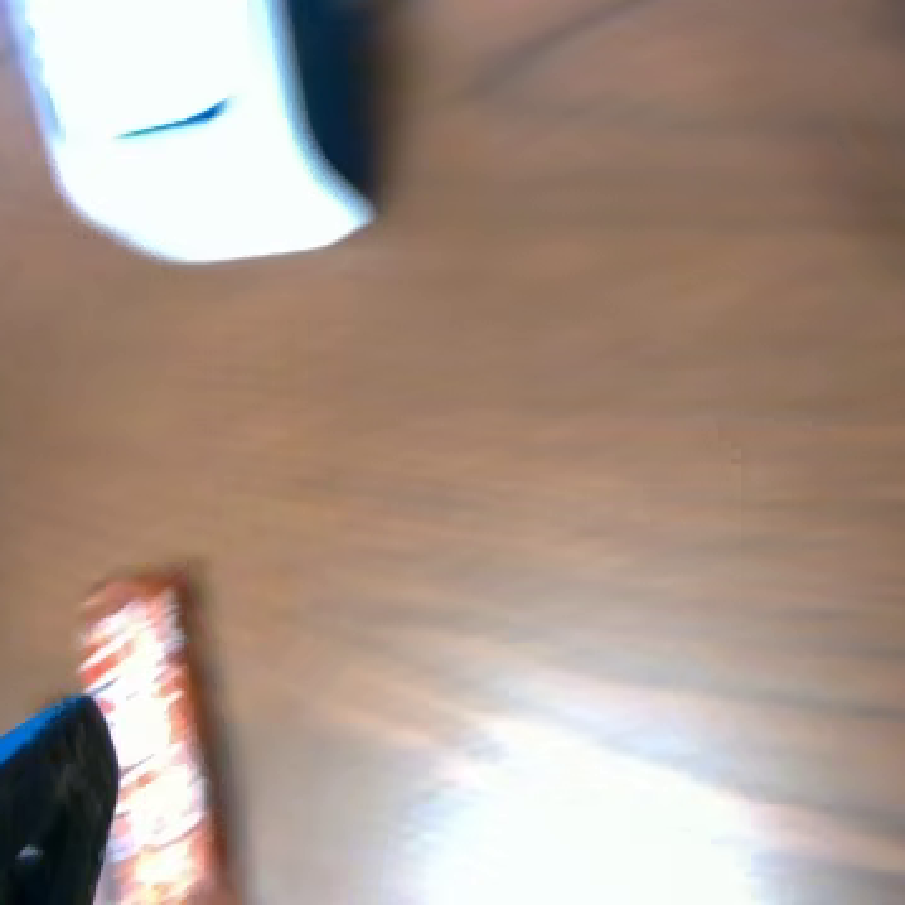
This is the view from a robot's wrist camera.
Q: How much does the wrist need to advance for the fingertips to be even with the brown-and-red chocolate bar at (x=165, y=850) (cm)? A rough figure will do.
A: Something like 15 cm.
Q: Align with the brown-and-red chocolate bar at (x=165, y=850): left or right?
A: That's left.
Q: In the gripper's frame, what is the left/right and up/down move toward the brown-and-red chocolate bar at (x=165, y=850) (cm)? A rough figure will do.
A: Go 13 cm left and 20 cm down.
